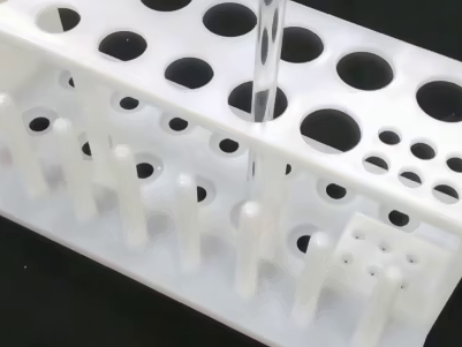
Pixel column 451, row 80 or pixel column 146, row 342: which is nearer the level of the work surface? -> pixel column 146, row 342
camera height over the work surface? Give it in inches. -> 11.0
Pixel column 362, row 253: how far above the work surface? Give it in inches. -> 0.7
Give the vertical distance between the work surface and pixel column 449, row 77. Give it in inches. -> 3.5
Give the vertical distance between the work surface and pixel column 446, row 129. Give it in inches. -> 3.5
